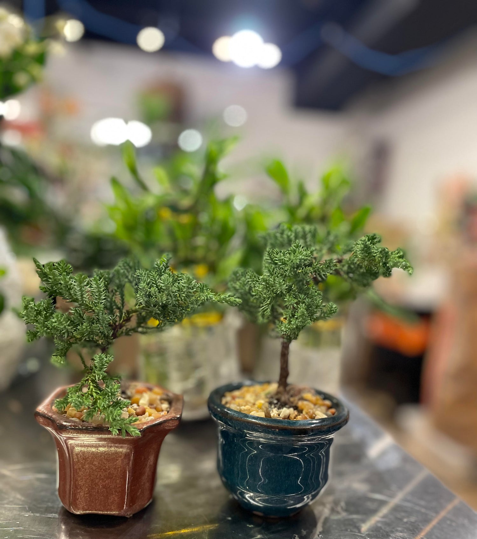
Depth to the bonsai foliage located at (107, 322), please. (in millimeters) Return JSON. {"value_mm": 587}
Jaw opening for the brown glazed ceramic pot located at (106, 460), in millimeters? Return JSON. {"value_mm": 110}
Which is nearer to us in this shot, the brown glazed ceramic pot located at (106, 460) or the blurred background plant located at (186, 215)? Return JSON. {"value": "brown glazed ceramic pot"}
